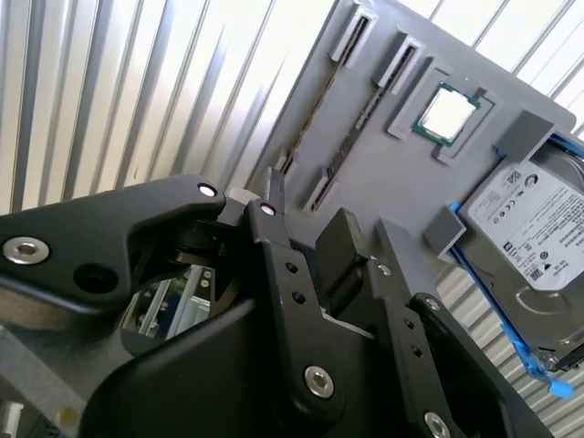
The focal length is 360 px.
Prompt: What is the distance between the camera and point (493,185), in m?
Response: 0.284 m

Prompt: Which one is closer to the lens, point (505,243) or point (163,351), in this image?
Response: point (163,351)

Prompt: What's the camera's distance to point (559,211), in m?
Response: 0.227 m

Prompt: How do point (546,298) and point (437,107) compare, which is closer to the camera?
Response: point (546,298)

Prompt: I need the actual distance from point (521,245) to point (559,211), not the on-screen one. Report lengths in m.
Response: 0.032 m

